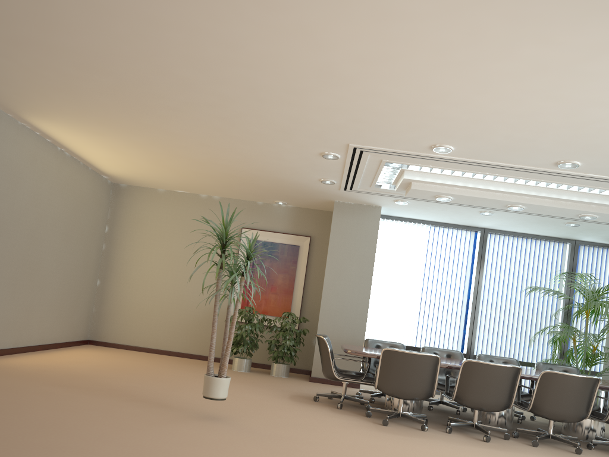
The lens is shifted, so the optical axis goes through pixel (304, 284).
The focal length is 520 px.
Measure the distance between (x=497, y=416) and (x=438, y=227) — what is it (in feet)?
13.2

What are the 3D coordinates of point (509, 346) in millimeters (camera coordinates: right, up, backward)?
(3680, -1115, -9391)

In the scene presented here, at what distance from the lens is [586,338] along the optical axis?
7.76 meters

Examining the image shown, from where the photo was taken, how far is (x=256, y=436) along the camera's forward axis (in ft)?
14.8

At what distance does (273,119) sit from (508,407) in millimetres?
4022

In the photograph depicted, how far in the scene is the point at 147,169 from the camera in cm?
842

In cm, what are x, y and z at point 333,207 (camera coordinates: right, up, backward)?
(49, 128, -878)

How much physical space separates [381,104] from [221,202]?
219 inches

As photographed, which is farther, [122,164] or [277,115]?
[122,164]

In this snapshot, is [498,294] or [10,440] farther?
[498,294]

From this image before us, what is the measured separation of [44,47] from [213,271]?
18.3 feet

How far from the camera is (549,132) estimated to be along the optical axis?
4.80 m

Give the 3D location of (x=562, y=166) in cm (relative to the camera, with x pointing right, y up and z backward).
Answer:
(275, 125, -558)

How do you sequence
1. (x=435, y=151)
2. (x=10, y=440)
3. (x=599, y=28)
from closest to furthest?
1. (x=599, y=28)
2. (x=10, y=440)
3. (x=435, y=151)

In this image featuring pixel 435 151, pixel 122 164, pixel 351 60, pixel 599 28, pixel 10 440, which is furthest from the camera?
pixel 122 164

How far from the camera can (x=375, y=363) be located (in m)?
7.81

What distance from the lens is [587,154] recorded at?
5.21 metres

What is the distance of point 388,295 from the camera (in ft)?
31.0

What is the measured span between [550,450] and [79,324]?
760 centimetres

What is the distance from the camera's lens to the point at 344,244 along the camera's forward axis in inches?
344

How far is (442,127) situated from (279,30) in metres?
2.02

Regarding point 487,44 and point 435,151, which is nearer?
point 487,44

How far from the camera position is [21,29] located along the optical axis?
4186 millimetres
